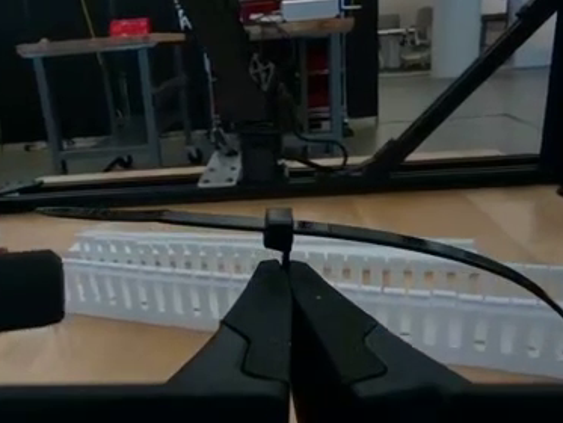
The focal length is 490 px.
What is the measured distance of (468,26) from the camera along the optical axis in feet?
15.98

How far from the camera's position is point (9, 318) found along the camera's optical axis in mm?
168

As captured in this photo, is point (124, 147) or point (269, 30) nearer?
point (269, 30)

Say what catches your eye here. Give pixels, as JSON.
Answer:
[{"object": "black zip tie", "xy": [424, 248]}]

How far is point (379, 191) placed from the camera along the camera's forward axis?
61.6 cm

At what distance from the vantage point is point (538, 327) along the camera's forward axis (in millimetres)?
285

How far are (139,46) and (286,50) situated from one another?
3.205ft

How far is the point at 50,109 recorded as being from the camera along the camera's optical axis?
2535mm

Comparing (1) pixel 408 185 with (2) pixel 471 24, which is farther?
(2) pixel 471 24

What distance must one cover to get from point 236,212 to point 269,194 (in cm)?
5.4

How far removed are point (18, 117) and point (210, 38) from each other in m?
3.84

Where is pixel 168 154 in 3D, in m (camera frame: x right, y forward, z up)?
(-0.741, 3.137, 0.368)

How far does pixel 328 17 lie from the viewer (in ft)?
8.07

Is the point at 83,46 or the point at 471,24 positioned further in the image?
the point at 471,24

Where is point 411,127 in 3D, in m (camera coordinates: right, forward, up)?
(0.152, 0.589, 0.099)

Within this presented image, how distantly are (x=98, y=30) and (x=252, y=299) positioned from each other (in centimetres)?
401.0

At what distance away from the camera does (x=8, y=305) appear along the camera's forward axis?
16.8cm

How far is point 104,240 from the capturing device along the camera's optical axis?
0.41 metres
